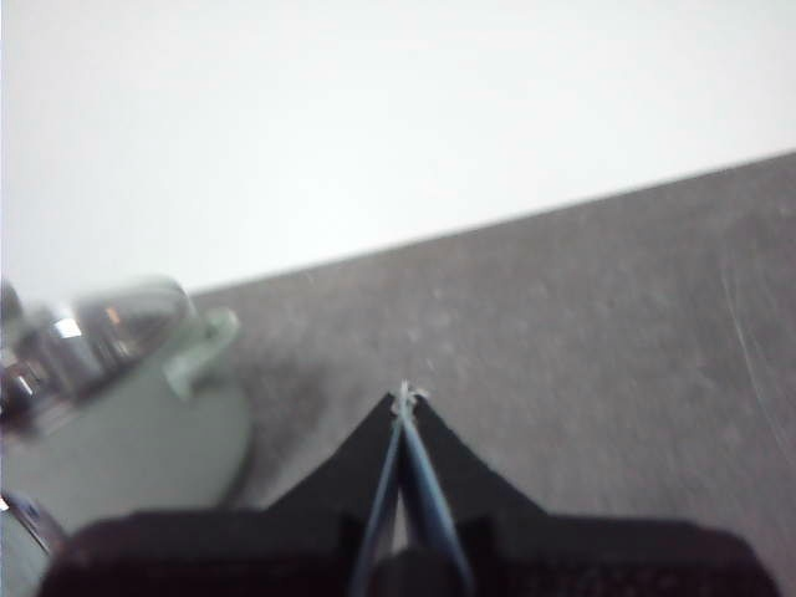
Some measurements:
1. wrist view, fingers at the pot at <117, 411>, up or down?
Down, in the camera frame.
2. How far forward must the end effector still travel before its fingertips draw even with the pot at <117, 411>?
167 millimeters forward.
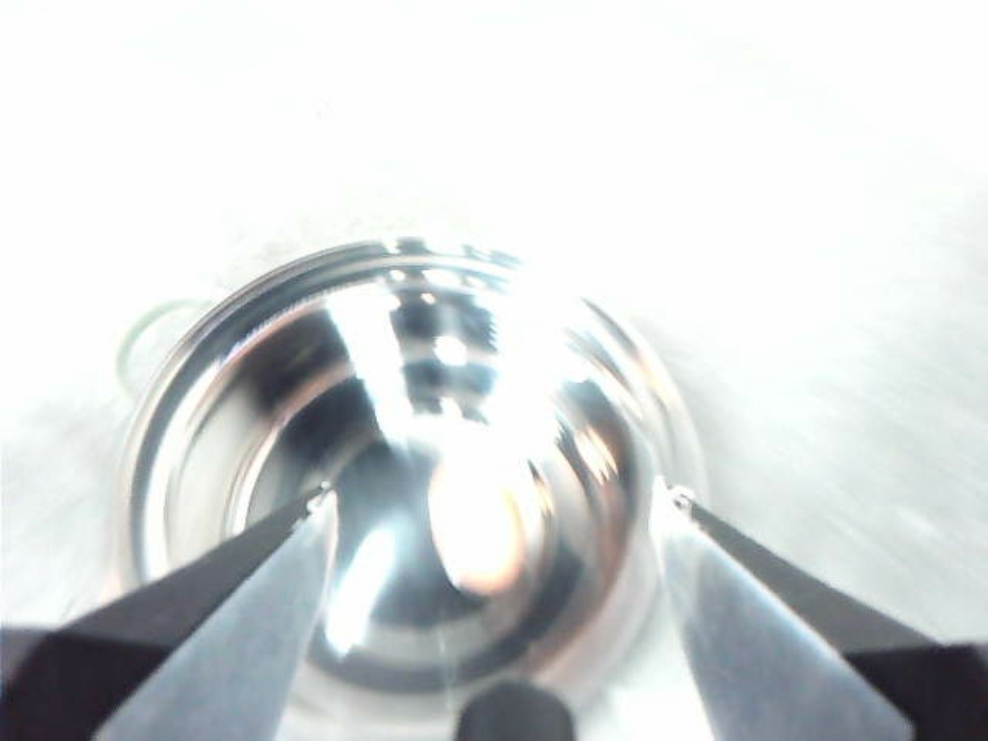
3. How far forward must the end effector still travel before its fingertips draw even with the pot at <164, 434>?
141 millimeters forward.
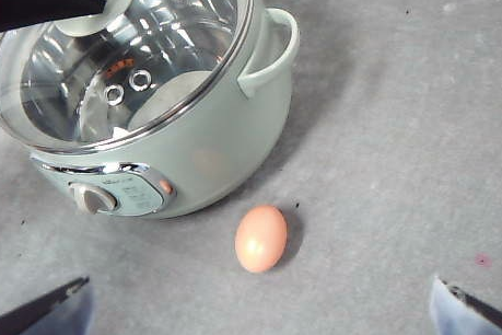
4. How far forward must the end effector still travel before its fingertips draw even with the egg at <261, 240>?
243 millimeters forward.
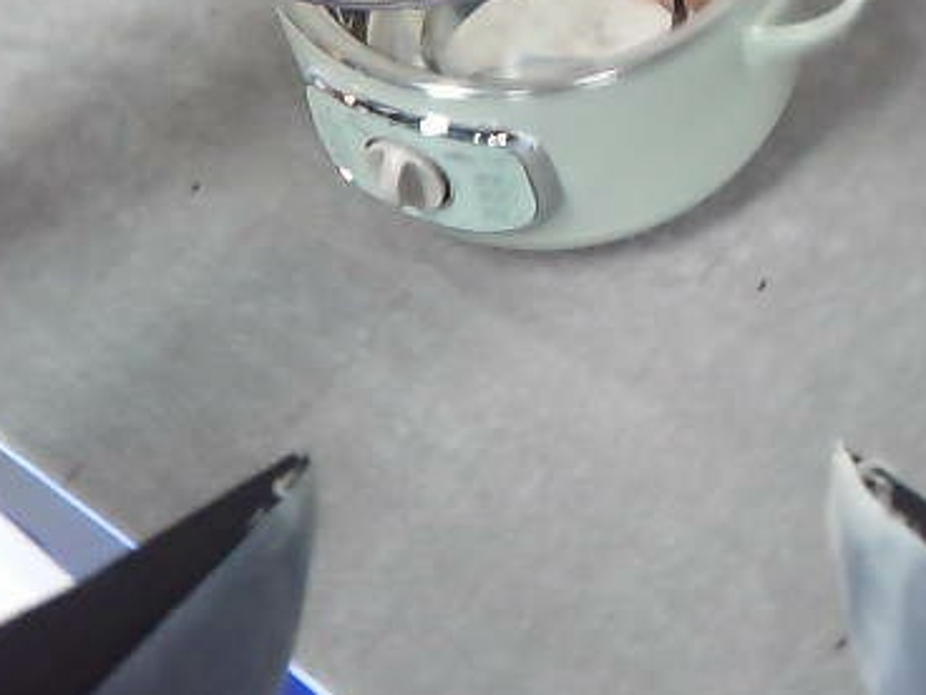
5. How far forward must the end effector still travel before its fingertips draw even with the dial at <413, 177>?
335 millimeters forward.
